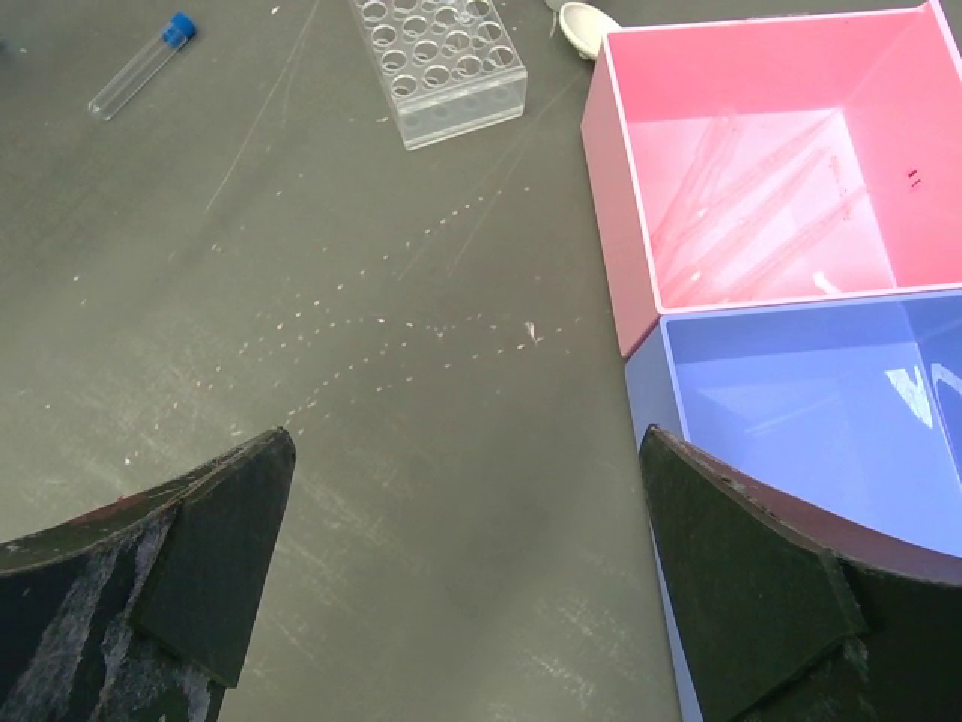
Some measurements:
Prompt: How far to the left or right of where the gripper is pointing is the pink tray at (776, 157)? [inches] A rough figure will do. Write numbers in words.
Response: Right: seven inches.

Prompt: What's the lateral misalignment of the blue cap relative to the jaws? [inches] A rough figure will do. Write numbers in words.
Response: Left: seven inches.

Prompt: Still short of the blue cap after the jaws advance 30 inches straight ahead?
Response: No.

